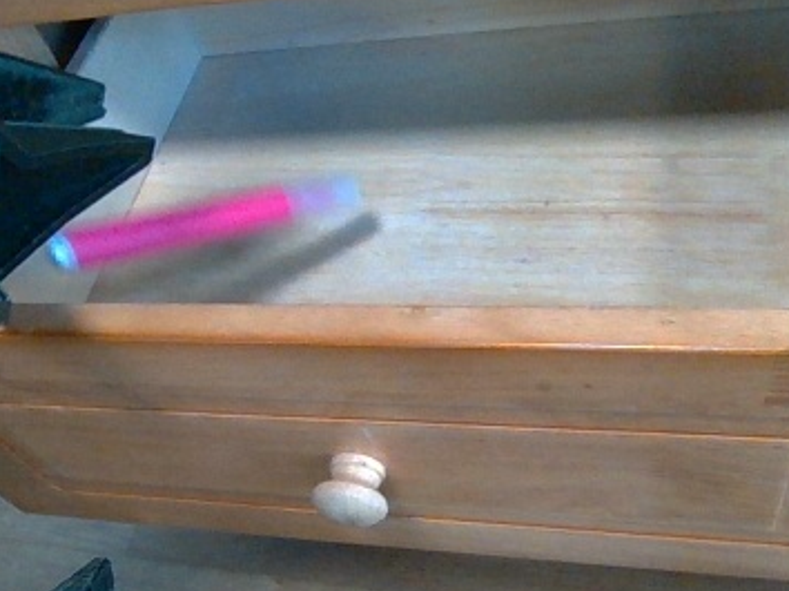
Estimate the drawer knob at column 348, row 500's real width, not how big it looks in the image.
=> 2.0 cm
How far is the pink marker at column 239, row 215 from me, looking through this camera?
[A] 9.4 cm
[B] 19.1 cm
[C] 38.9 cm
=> C
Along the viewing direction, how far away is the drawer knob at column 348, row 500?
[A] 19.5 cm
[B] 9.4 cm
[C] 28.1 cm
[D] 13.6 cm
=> C
